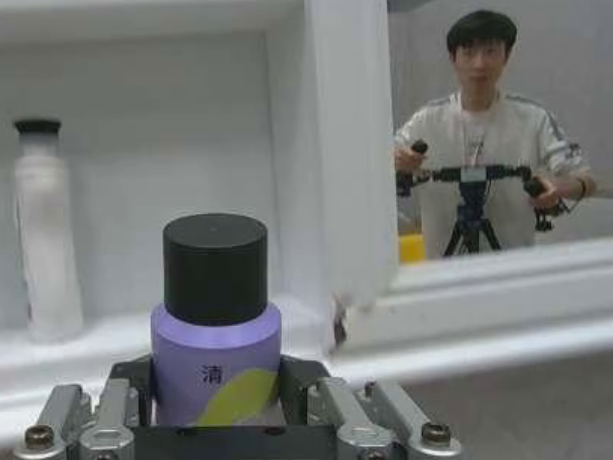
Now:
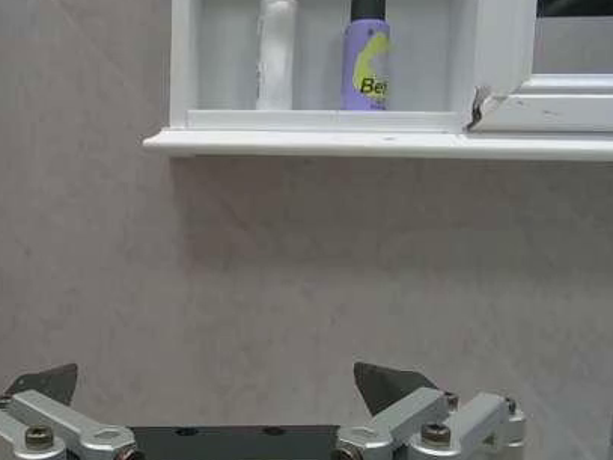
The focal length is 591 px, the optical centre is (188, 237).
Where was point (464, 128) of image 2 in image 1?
[326, 352]
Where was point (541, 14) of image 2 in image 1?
hidden
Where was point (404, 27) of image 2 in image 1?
[216, 173]
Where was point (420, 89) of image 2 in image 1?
hidden
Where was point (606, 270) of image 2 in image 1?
[475, 433]
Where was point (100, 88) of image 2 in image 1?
out of view
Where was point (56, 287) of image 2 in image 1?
out of view
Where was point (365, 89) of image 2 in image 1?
hidden
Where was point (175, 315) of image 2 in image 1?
out of view
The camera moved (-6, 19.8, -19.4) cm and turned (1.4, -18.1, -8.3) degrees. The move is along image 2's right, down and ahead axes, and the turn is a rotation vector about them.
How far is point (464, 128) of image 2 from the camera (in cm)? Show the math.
In image 1: (326, 352)
Lens distortion: small
Without the rotation = (326, 352) rotated by (-1.4, 18.1, 8.3) degrees = (524, 420)
Disparity in y = 420 − 128 = 292 px
Pixels from centre = 420 − 237 = 183 px
Depth = (focal length × move down − pixels from centre × move ahead) ÷ disparity = (591 × 19.8 − 183 × (-19.4)) ÷ 292 = (11701.8 − (-3550.2)) ÷ 292 = 15252 ÷ 292 = 52.2 cm
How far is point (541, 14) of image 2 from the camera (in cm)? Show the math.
In image 1: hidden, so can't triangulate
Depth ≈ 57.9 cm
